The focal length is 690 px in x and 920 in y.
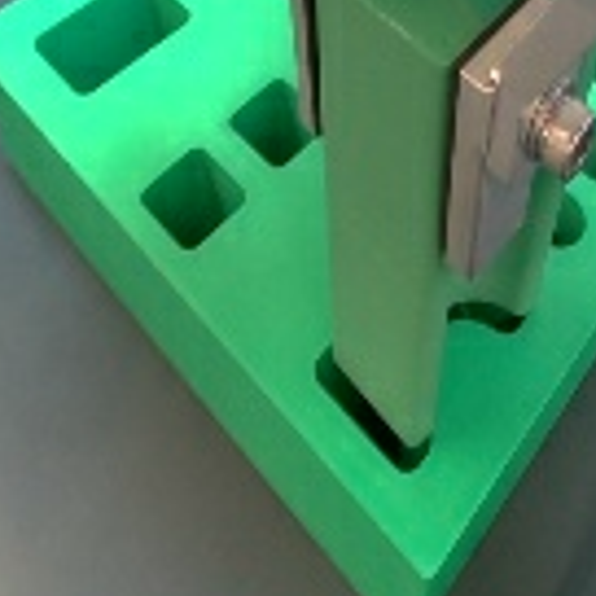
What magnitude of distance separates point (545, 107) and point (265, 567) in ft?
0.51

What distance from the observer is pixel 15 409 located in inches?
9.95

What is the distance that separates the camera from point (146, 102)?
0.25m

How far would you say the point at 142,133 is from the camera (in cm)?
24.5

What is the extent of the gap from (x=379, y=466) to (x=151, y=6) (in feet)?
0.62

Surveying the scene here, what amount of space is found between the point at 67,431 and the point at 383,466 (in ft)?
0.40

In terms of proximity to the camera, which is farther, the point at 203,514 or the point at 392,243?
the point at 203,514

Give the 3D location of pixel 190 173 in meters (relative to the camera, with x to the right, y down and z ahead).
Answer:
(-0.037, -0.033, 0.245)

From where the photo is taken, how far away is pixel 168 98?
0.831 feet

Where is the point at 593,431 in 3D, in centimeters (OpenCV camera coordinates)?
(11.0, 3.7, 24.4)

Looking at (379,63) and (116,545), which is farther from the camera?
(116,545)

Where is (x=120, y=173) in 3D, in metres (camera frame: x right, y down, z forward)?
(-0.059, -0.031, 0.237)

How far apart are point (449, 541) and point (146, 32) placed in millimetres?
213

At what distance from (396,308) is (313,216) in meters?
0.08

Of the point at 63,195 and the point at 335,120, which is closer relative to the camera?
the point at 335,120

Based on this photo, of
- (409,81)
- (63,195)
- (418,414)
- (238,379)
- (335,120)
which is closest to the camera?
(409,81)

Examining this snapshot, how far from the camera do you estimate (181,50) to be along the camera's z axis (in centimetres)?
26.6

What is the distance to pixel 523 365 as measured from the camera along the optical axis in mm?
199

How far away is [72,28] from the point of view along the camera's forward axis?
0.913 feet

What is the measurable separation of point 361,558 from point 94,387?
11.3cm

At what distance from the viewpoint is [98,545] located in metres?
0.23

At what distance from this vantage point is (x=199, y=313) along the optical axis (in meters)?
0.21

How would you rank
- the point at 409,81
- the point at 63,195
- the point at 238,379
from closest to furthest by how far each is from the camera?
1. the point at 409,81
2. the point at 238,379
3. the point at 63,195
